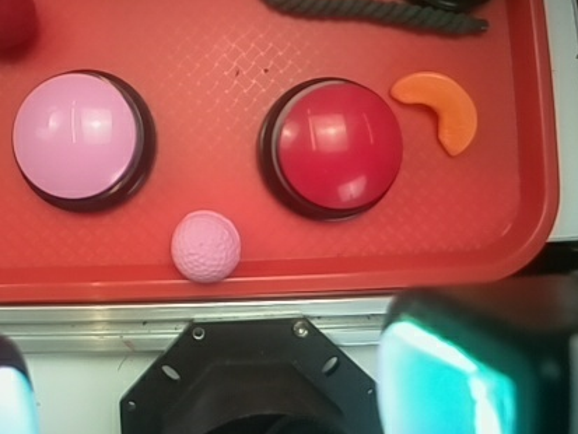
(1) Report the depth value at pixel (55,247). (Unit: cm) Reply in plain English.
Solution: Pixel (55,247) sits 26 cm from the camera.
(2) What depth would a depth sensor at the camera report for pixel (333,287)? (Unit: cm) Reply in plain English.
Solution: Looking through the camera, pixel (333,287) is about 29 cm away.
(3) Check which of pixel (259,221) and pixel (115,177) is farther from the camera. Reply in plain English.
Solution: Of pixel (259,221) and pixel (115,177), the camera is farther from pixel (259,221).
